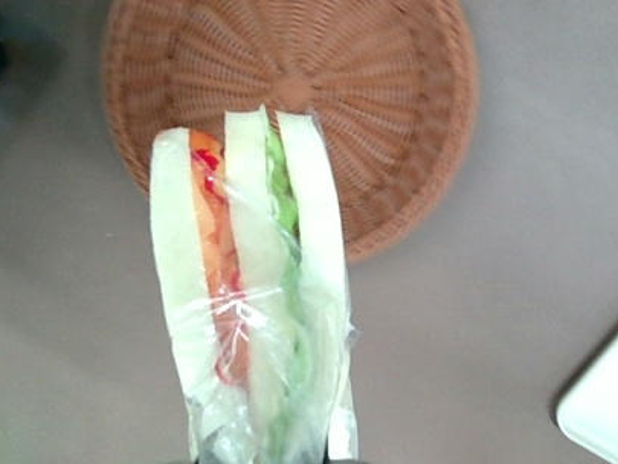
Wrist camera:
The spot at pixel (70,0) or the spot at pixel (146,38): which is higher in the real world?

the spot at pixel (146,38)

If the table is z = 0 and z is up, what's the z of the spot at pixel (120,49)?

2.0 inches

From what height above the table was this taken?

20.7 inches

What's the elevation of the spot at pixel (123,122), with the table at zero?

2.0 inches

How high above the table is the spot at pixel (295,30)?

0.6 inches

